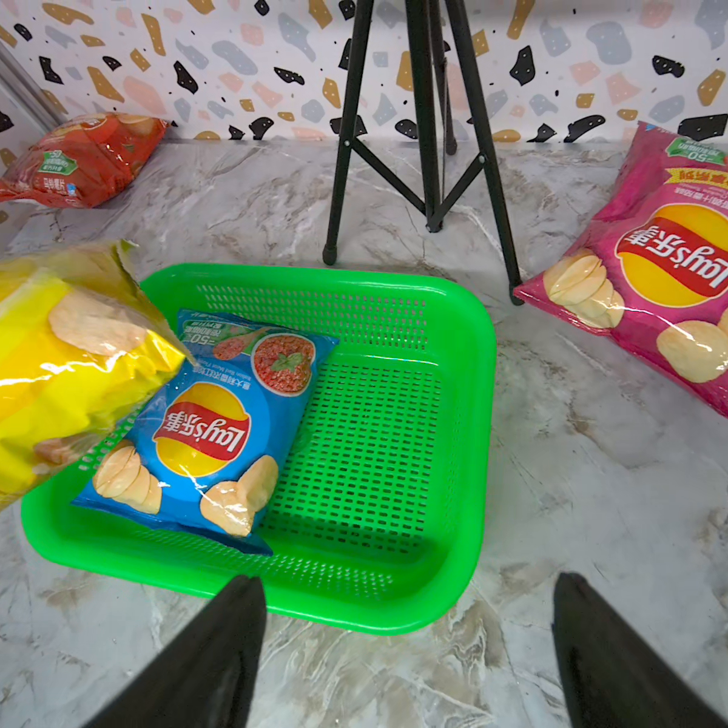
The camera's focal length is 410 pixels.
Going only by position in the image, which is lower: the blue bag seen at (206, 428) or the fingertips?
The fingertips
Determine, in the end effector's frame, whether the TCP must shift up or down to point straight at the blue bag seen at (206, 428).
Down
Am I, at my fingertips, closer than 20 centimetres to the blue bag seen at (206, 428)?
No
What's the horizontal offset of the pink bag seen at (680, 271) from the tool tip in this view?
23.7 centimetres to the right
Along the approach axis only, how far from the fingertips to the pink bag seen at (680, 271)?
~29.4 centimetres
